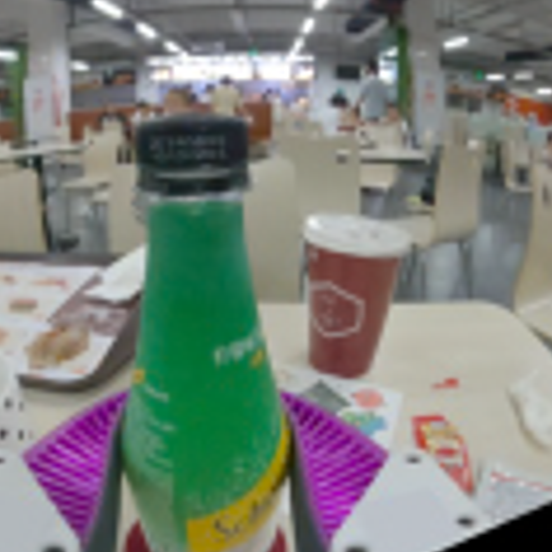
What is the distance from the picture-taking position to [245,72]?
22.067 ft

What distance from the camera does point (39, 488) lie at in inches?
2.86

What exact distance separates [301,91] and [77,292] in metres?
7.299

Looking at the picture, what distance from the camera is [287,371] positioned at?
357mm

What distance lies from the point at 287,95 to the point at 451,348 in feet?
23.990

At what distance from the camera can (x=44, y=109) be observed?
5201 mm

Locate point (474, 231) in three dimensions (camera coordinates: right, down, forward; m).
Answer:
(0.973, -0.191, 1.803)

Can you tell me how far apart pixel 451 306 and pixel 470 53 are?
8154 mm

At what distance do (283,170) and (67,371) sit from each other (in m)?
0.509

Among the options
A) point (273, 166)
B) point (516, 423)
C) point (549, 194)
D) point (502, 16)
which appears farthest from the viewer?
point (502, 16)

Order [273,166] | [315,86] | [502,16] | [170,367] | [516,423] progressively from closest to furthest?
[170,367] → [516,423] → [273,166] → [502,16] → [315,86]

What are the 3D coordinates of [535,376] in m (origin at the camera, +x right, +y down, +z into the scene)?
(0.263, 0.104, 0.333)

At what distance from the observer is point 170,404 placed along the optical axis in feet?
0.304

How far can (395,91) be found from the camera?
6.146 metres

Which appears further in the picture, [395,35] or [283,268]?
[395,35]

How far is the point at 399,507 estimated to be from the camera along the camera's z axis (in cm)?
7.9

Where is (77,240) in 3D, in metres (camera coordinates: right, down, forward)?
(-1.535, -0.258, 2.906)

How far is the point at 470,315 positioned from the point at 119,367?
394 mm

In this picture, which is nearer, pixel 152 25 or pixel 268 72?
pixel 152 25

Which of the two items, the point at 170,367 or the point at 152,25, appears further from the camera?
the point at 152,25

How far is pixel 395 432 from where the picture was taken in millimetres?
286

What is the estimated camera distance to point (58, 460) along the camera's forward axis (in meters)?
0.088

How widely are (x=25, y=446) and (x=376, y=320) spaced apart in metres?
0.272
